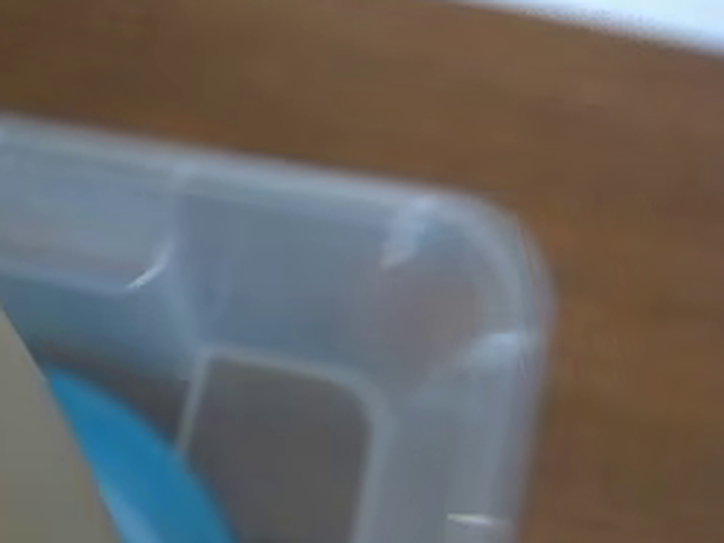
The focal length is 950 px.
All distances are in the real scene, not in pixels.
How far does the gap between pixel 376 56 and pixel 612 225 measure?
0.114m

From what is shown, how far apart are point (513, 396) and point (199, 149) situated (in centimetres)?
20.0

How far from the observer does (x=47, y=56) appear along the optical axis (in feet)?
1.290

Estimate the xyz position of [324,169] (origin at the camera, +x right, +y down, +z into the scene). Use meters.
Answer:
(-0.017, -0.040, 0.389)

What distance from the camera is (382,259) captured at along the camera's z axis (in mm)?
252

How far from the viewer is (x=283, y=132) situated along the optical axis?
1.287 ft

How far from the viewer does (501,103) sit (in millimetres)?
406

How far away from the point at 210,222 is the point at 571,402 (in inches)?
6.78

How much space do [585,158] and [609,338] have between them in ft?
0.239

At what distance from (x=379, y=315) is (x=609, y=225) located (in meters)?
0.131

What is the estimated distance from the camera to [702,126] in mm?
410

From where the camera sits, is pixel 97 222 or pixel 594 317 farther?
pixel 594 317

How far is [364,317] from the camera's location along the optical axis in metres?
0.302

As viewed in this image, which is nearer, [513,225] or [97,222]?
[97,222]

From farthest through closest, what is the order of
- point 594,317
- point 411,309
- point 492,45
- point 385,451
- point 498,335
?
point 492,45, point 594,317, point 385,451, point 411,309, point 498,335

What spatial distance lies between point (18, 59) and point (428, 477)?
241mm

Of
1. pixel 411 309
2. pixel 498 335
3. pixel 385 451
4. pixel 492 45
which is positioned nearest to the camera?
pixel 498 335

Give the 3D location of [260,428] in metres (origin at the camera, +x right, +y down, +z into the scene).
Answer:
(-0.038, 0.058, 0.351)

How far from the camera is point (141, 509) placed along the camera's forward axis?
0.924 ft

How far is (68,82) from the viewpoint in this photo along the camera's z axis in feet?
1.280

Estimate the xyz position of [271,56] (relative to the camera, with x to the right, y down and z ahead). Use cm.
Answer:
(-3.9, -8.9, 40.3)

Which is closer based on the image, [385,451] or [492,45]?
[385,451]

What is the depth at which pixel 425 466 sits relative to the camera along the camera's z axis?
1.162 ft
